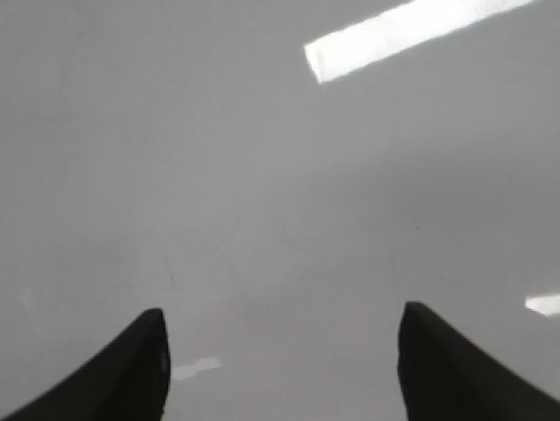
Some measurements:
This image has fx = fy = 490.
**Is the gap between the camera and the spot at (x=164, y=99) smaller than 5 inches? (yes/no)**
No

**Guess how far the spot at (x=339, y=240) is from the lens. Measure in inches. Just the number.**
10.0

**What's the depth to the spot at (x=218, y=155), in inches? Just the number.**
11.0

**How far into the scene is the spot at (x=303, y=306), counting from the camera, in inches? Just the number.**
10.2

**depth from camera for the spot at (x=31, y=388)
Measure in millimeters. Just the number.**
317

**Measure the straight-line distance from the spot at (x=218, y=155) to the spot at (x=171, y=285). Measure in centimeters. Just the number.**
8.1

